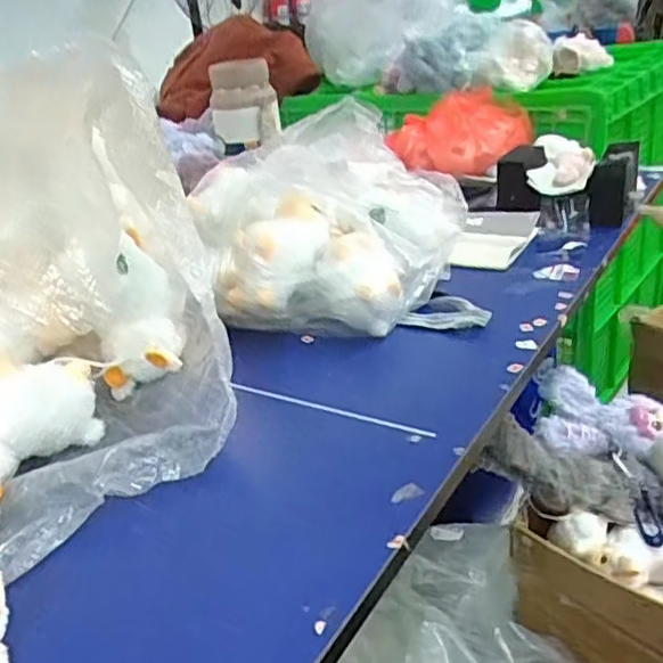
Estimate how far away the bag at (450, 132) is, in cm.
102.0
